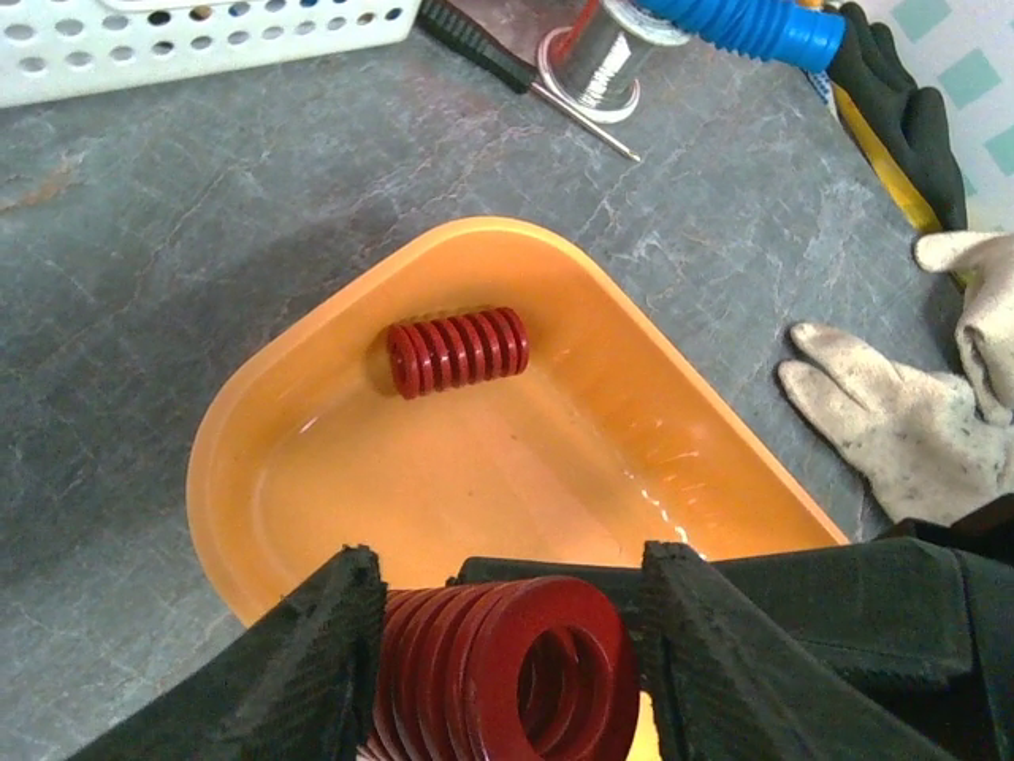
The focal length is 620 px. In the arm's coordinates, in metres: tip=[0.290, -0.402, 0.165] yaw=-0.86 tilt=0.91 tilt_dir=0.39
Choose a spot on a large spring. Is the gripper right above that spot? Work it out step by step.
Large spring: pixel (507, 674)
Where the gripper would land: (520, 604)
Offset right in the image ≈ -0.006 m
Offset up in the image ≈ -0.009 m
Image right, in the arm's axes = (cos(yaw), sin(yaw)) = (cos(-0.86), sin(-0.86)) = (0.652, -0.758)
Image up, in the arm's axes = (-sin(yaw), cos(yaw)) = (0.758, 0.652)
Move = offset right × image right + offset up × image up = -0.006 × (0.652, -0.758) + (-0.009) × (0.758, 0.652) = (-0.011, -0.001) m
New position = tip + move = (0.290, -0.402) + (-0.011, -0.001) = (0.279, -0.403) m
Length of the move = √((-0.011)² + (-0.001)²) = 0.011 m
Lined up (within 0.02 m)? 0.011 < 0.02, so yes
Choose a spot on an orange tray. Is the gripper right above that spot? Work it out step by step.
Orange tray: pixel (317, 365)
Where the gripper would land: (520, 604)
Offset right in the image ≈ -0.032 m
Offset up in the image ≈ 0.088 m
Image right, in the arm's axes = (cos(yaw), sin(yaw)) = (cos(-0.86), sin(-0.86)) = (0.652, -0.758)
Image up, in the arm's axes = (-sin(yaw), cos(yaw)) = (0.758, 0.652)
Move = offset right × image right + offset up × image up = -0.032 × (0.652, -0.758) + 0.088 × (0.758, 0.652) = (0.046, 0.082) m
New position = tip + move = (0.290, -0.402) + (0.046, 0.082) = (0.336, -0.320) m
Length of the move = √(0.046² + 0.082²) = 0.094 m
Lined up (within 0.02 m)? 0.094 ≥ 0.02, so no
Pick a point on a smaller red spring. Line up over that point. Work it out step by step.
Smaller red spring: pixel (460, 351)
Where the gripper would land: (520, 604)
Offset right in the image ≈ 0.020 m (as if seen from straight overhead; perspective puts the point's pixel left of the landing spot)
Offset up in the image ≈ 0.100 m
Image right, in the arm's axes = (cos(yaw), sin(yaw)) = (cos(-0.86), sin(-0.86)) = (0.652, -0.758)
Image up, in the arm's axes = (-sin(yaw), cos(yaw)) = (0.758, 0.652)
Move = offset right × image right + offset up × image up = 0.020 × (0.652, -0.758) + 0.100 × (0.758, 0.652) = (0.089, 0.050) m
New position = tip + move = (0.290, -0.402) + (0.089, 0.050) = (0.379, -0.352) m
Length of the move = √(0.089² + 0.050²) = 0.102 m
Lined up before the move (within 0.02 m)? 0.102 ≥ 0.02, so no
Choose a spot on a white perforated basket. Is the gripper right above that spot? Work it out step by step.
White perforated basket: pixel (190, 40)
Where the gripper would land: (520, 604)
Offset right in the image ≈ -0.097 m
Offset up in the image ≈ 0.221 m
Image right, in the arm's axes = (cos(yaw), sin(yaw)) = (cos(-0.86), sin(-0.86)) = (0.652, -0.758)
Image up, in the arm's axes = (-sin(yaw), cos(yaw)) = (0.758, 0.652)
Move = offset right × image right + offset up × image up = -0.097 × (0.652, -0.758) + 0.221 × (0.758, 0.652) = (0.104, 0.218) m
New position = tip + move = (0.290, -0.402) + (0.104, 0.218) = (0.394, -0.184) m
Length of the move = √(0.104² + 0.218²) = 0.242 m
Lined up (within 0.02 m)? 0.242 ≥ 0.02, so no
